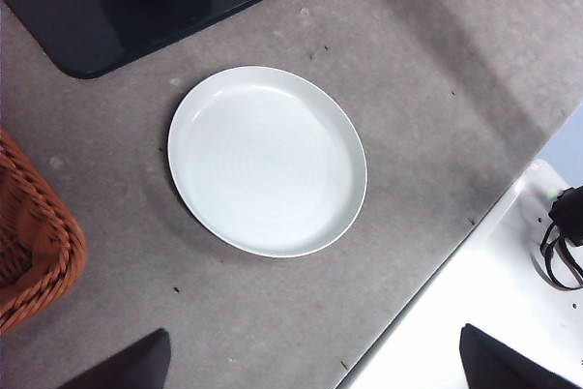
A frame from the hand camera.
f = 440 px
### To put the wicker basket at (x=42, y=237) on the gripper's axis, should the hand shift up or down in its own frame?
down

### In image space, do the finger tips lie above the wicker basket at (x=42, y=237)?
No.

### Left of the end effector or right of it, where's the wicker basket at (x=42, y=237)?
left

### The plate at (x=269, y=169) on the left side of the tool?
Yes.

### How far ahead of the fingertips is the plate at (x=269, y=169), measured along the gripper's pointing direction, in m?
0.302

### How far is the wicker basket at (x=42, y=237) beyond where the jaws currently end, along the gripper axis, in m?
0.168

